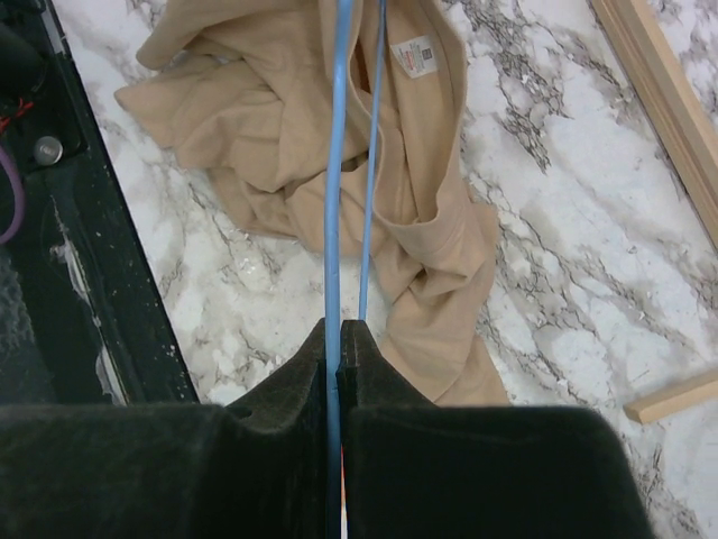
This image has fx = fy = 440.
The distance from the camera to the spot at (542, 513) is 1 inch.
The straight-line distance between the spot at (544, 138) and the spot at (152, 118) is 15 inches.
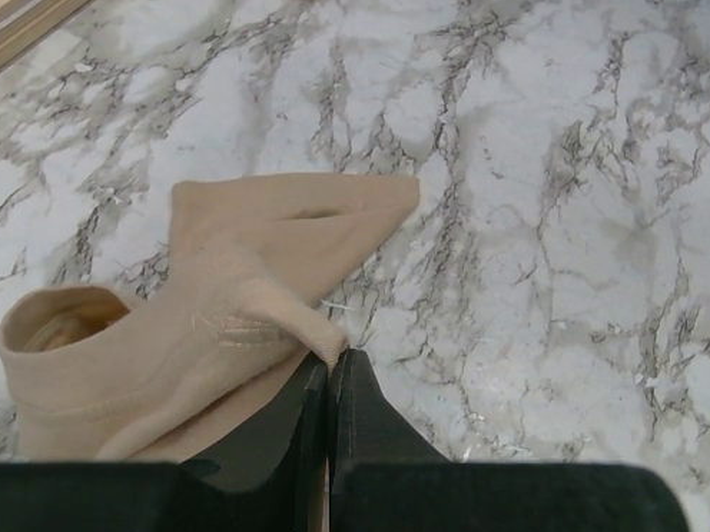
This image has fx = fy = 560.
The distance from the camera to the spot at (199, 325) is 7 inches.
The straight-line distance between the spot at (488, 458) and the spot at (105, 399) is 10 inches.
